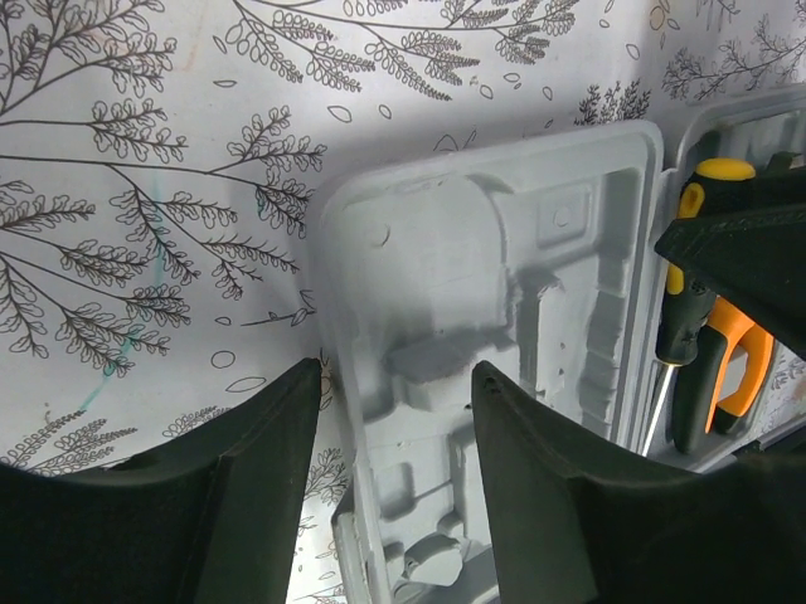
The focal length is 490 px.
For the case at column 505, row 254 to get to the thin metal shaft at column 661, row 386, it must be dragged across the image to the right.
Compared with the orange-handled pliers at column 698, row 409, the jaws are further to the left in the image.
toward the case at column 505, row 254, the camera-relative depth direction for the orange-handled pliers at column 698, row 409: closer
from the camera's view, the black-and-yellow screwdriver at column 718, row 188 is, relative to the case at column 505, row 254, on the right.
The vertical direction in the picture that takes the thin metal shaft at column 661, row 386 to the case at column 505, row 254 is up.
